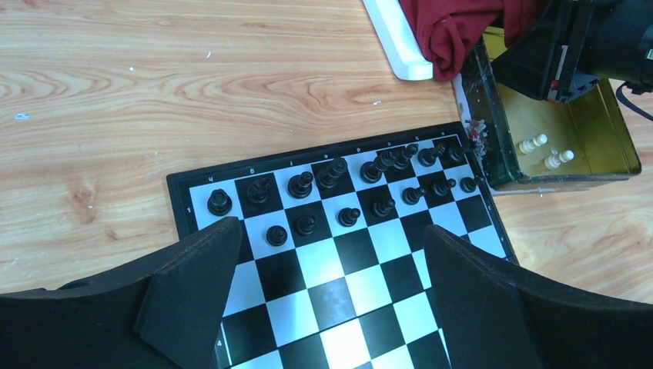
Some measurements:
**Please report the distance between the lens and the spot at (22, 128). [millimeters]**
238 mm.

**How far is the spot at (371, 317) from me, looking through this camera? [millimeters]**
256 mm.

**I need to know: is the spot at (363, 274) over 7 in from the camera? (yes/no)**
Yes.

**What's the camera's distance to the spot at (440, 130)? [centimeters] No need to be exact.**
33 cm.

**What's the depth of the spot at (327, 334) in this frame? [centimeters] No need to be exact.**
24 cm.

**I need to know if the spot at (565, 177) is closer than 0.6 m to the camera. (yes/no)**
Yes.

